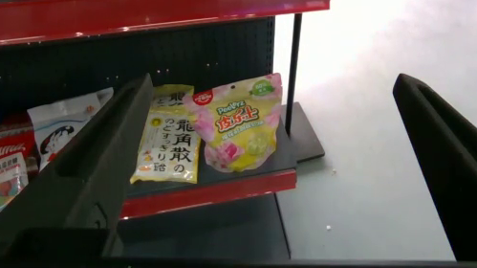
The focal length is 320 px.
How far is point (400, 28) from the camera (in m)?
1.933
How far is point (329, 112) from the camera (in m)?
1.484
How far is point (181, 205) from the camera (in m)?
0.638
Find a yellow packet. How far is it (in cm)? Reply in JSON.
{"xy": [234, 110], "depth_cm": 56.4}
